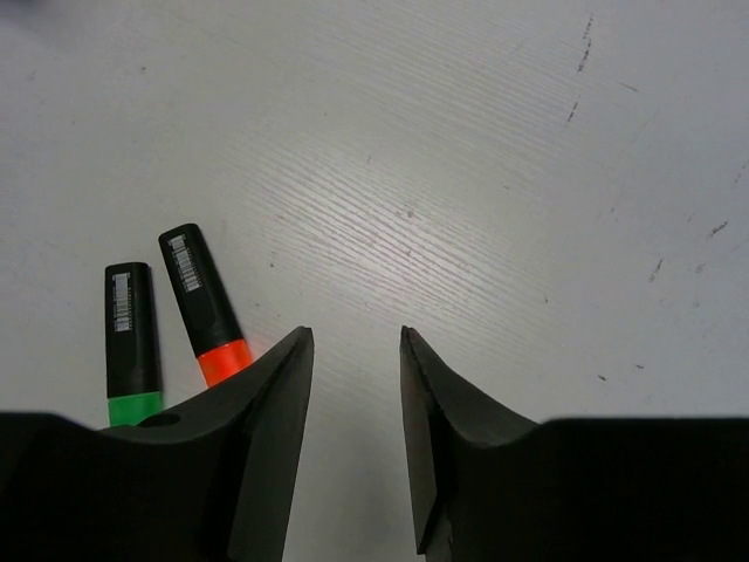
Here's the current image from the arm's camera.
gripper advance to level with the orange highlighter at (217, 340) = 5 cm.
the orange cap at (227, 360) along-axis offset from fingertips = 4 cm.
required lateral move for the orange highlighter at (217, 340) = Left.
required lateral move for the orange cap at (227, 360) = Left.
